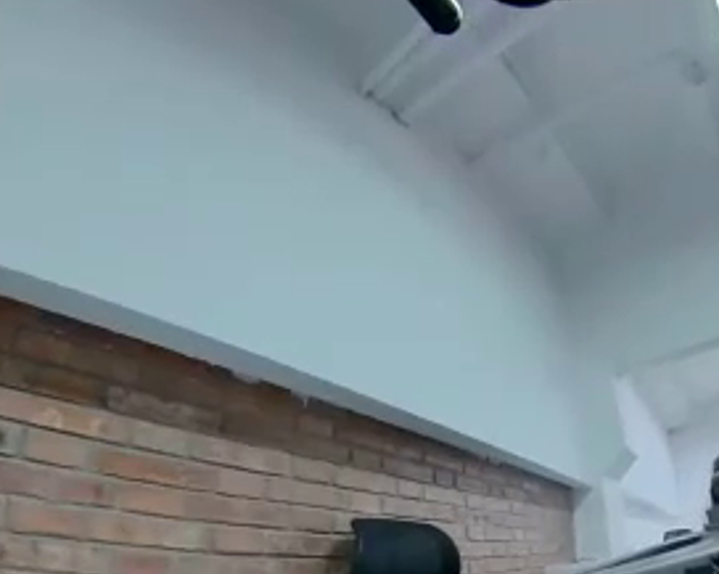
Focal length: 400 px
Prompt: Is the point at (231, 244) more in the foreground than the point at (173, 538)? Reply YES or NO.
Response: NO

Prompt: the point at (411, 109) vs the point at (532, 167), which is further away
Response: the point at (532, 167)

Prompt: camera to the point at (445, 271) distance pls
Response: 1.52 metres

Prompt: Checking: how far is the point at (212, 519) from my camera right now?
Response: 0.65 metres

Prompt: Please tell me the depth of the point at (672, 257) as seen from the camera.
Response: 2.38 metres

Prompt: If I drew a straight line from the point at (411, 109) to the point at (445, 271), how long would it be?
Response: 0.89 metres

